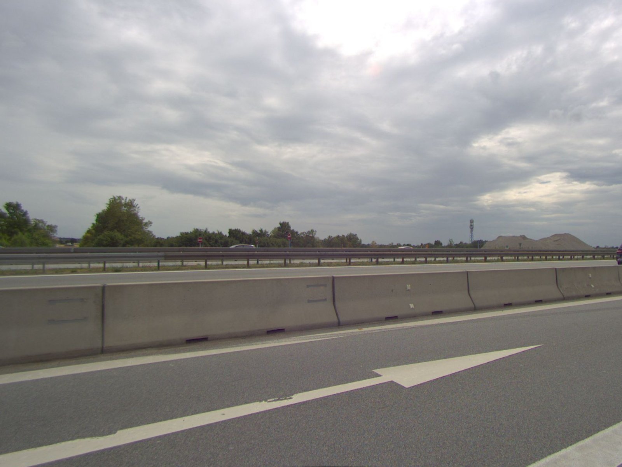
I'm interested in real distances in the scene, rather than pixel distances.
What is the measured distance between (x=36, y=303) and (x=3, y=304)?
0.30m

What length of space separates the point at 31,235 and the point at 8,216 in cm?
513

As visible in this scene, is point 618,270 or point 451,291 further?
point 618,270

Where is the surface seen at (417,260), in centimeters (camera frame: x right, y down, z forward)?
(674, 162, 2380)

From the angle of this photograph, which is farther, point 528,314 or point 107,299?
point 528,314

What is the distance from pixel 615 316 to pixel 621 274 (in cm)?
604

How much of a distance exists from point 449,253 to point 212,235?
40.3 m

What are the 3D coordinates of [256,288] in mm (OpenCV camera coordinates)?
(-848, 832, 6097)

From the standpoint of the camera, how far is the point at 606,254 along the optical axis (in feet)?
77.9

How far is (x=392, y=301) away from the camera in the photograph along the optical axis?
729 centimetres

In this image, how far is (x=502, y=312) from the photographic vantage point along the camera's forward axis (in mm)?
7755

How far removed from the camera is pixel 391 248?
75.1 ft

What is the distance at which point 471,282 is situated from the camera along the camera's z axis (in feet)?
27.9

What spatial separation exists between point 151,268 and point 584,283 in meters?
15.2

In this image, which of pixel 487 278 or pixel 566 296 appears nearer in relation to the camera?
pixel 487 278

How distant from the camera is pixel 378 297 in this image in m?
7.16

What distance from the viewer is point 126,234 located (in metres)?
59.4

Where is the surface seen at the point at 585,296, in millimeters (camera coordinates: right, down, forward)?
(7314, 1603, 9777)

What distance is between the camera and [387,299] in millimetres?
7295

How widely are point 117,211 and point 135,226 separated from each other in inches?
137

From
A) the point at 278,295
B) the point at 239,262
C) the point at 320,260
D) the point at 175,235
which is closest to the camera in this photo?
the point at 278,295

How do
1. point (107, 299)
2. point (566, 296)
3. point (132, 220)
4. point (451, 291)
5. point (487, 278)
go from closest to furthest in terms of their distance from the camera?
1. point (107, 299)
2. point (451, 291)
3. point (487, 278)
4. point (566, 296)
5. point (132, 220)

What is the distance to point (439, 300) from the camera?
310 inches
